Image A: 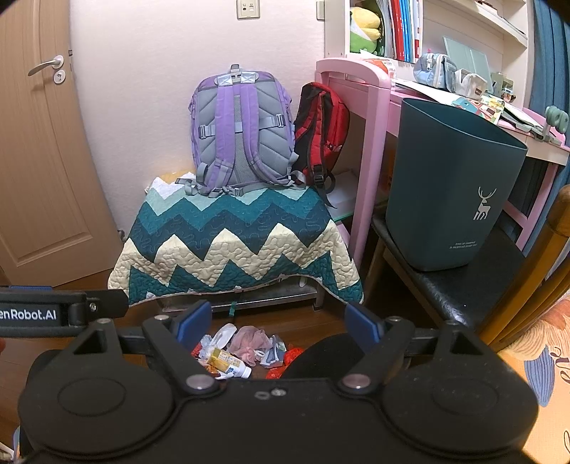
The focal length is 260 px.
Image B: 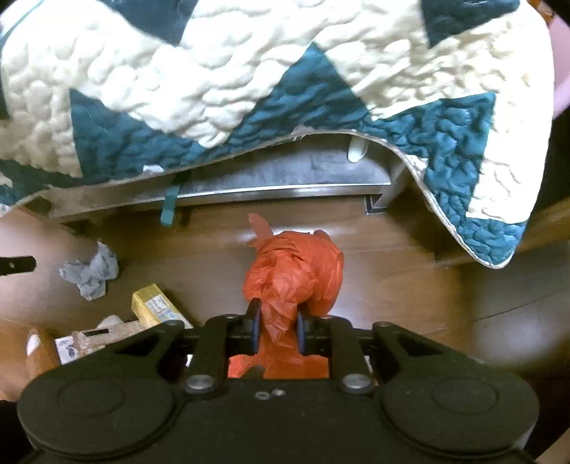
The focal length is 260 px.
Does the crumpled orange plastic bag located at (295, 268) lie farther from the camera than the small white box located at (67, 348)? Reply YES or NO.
NO
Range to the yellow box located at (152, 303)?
Around 344 mm
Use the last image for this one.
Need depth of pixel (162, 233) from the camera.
Around 421 mm
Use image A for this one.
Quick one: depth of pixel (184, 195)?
Around 861 mm
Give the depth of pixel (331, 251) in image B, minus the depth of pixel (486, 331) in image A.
-149 mm
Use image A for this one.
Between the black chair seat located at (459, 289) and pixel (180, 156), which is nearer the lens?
The black chair seat located at (459, 289)
